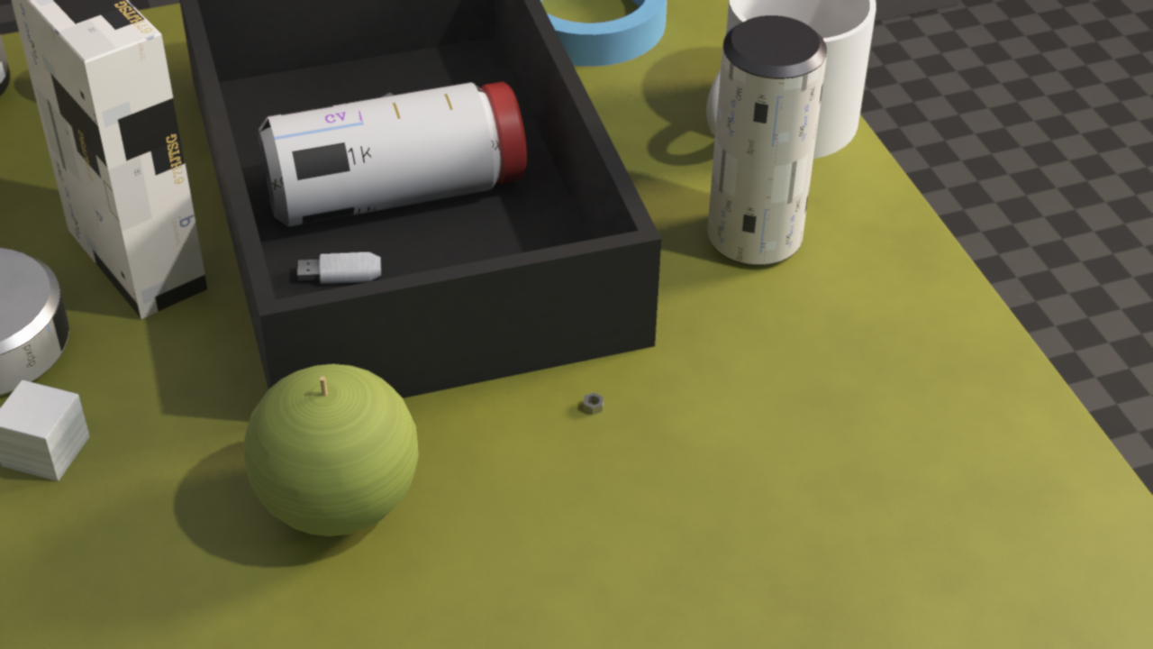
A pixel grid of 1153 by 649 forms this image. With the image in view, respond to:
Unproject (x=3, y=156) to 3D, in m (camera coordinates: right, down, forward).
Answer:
(-0.336, -0.099, 1.034)

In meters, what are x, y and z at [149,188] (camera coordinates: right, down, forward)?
(-0.215, -0.068, 0.888)

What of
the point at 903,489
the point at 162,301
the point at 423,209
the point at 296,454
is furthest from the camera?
the point at 423,209

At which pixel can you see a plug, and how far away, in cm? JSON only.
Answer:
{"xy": [340, 268], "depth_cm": 94.8}

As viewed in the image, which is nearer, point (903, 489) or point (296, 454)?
point (296, 454)

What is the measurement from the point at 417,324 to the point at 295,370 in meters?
0.064

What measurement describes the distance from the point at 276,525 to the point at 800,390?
273 millimetres

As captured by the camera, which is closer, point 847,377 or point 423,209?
point 847,377

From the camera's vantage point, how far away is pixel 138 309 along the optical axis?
932 mm

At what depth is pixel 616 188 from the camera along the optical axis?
0.904 meters

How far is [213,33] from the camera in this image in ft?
3.476

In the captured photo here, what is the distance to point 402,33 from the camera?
1.099 metres

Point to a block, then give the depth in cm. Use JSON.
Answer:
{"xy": [41, 430], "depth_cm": 83.6}

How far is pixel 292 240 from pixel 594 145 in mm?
181

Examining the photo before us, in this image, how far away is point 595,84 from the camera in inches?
42.99

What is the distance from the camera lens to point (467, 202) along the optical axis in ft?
3.294

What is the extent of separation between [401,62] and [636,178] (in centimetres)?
18.1

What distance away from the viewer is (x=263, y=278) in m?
0.849

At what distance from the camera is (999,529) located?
839 millimetres
